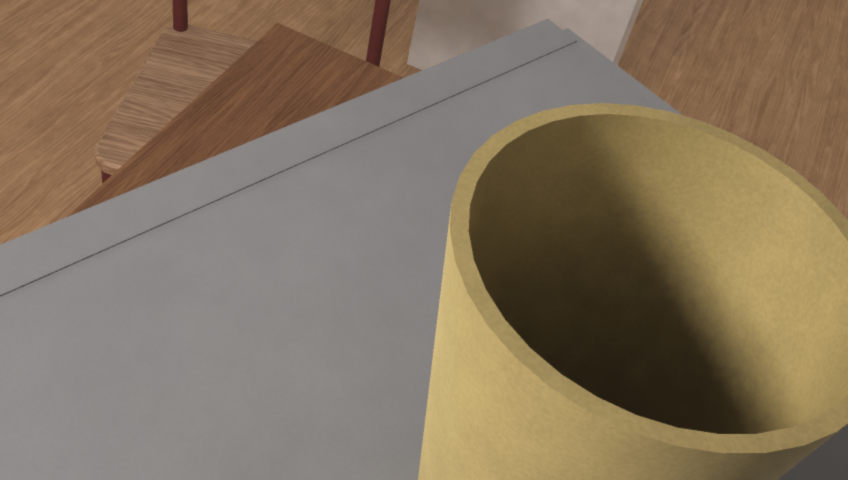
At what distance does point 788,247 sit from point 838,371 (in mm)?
28

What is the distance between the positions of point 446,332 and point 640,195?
0.179 ft

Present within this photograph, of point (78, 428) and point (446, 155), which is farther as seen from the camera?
point (446, 155)

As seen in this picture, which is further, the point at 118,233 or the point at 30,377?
the point at 118,233

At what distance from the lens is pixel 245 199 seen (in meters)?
0.290

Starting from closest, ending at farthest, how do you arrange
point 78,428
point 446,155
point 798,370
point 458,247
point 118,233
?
1. point 458,247
2. point 798,370
3. point 78,428
4. point 118,233
5. point 446,155

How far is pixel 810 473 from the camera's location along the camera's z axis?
0.259 m

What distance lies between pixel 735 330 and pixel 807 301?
20mm

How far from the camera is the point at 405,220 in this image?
295mm

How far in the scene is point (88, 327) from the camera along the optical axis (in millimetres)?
251

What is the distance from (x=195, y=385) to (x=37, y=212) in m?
2.051

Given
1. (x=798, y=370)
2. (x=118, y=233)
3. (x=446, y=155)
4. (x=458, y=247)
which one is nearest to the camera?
(x=458, y=247)

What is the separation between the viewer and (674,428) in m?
0.135

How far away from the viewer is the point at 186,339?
9.99 inches

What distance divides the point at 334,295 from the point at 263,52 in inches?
42.19

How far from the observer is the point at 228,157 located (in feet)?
0.983

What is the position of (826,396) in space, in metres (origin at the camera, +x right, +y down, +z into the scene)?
(0.065, 0.025, 0.158)

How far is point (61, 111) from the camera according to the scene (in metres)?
2.358

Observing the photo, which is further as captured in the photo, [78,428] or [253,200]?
[253,200]

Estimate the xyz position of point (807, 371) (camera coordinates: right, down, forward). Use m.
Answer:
(0.067, 0.023, 0.171)

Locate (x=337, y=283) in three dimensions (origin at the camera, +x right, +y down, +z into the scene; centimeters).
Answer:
(-2.4, 1.2, 27.5)

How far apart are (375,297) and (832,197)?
2614 millimetres

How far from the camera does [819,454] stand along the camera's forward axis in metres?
0.264
